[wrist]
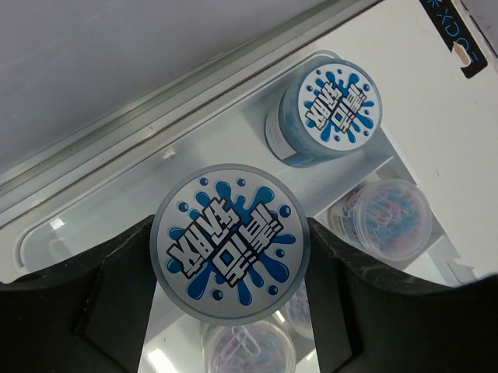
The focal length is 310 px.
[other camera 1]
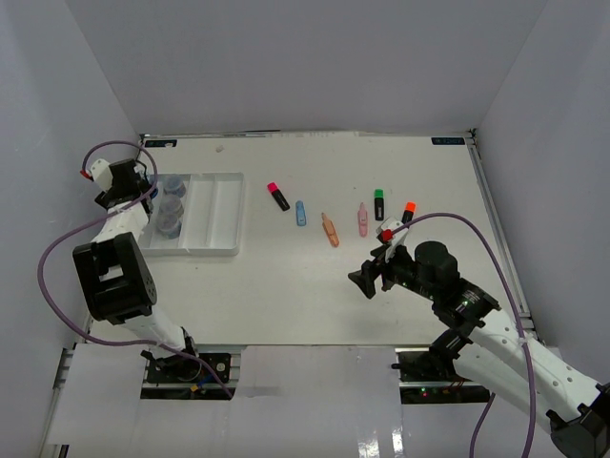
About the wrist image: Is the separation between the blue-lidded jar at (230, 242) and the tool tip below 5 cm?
yes
